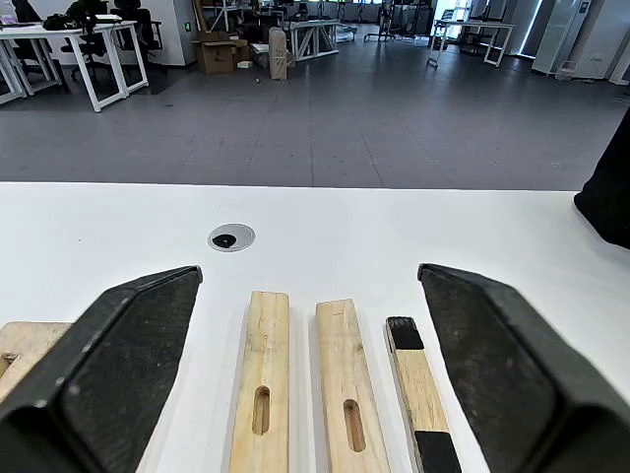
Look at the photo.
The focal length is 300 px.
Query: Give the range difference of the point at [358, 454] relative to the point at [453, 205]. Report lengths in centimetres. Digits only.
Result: -26.7
